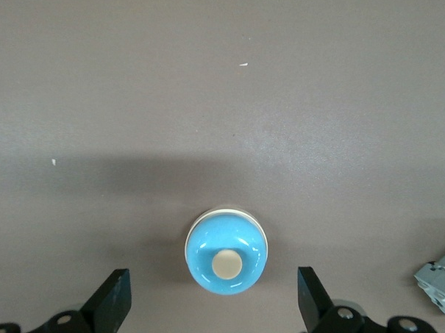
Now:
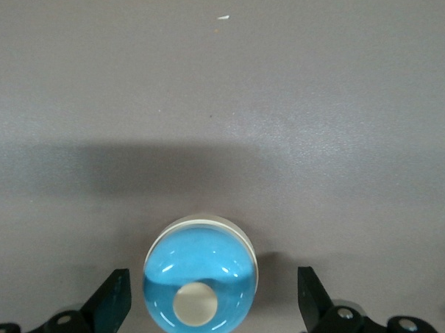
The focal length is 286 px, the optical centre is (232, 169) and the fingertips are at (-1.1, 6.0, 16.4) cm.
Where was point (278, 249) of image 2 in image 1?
[282, 232]
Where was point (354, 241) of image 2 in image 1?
[338, 227]
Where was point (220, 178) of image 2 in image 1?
[239, 180]
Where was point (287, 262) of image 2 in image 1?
[288, 242]
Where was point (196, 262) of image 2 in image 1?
[225, 237]
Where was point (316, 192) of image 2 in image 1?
[310, 191]
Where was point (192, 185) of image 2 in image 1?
[219, 185]
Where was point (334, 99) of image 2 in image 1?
[322, 123]
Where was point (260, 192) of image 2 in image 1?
[268, 190]
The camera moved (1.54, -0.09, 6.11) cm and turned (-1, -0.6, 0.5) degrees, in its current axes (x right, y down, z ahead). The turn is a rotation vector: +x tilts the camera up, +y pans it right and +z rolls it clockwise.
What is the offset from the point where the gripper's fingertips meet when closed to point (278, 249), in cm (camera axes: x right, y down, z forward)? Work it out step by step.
Same point in image 1: (282, 232)
Lens distortion: small
Without the rotation = (282, 232) rotated by (1, 0.6, -0.5) degrees = (285, 226)
Disparity in y = 226 - 249 = -23 px
Pixels from centre = 226 - 169 = 57 px
Depth = (focal length * move down - pixels from centre * move ahead) / disparity = (286 * (-0.09) - 57 * 6.11) / (-23) = (-25.74 - 348.27) / (-23) = -374.01 / (-23) = 16.3 cm
Right of the camera = (x - centre x) * depth / focal length = (278 - 232) * 16.3 / 286 = 2.6 cm
Down from the camera = (y - centre y) * depth / focal length = (249 - 169) * 16.3 / 286 = 4.6 cm
From the fingertips = (right, down, depth) - fingertips = (2.6, 4.6, 16.3) - (-1.1, 6.0, 16.4) = (3.7, -1.4, -0.1) cm
Between the fingers? maybe
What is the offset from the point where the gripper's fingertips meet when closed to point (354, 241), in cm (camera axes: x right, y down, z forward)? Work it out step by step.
Same point in image 1: (338, 227)
Lens distortion: small
Without the rotation = (338, 227) rotated by (1, 0.6, -0.5) degrees = (342, 221)
Disparity in y = 221 - 241 = -20 px
Pixels from centre = 221 - 169 = 52 px
Depth = (focal length * move down - pixels from centre * move ahead) / disparity = (286 * (-0.09) - 52 * 6.11) / (-20) = (-25.74 - 317.72) / (-20) = -343.46 / (-20) = 17.2 cm
Right of the camera = (x - centre x) * depth / focal length = (354 - 232) * 17.2 / 286 = 7.3 cm
Down from the camera = (y - centre y) * depth / focal length = (241 - 169) * 17.2 / 286 = 4.3 cm
From the fingertips = (right, down, depth) - fingertips = (7.3, 4.3, 17.2) - (-1.1, 6.0, 16.4) = (8.4, -1.7, 0.8) cm
Between the fingers? no
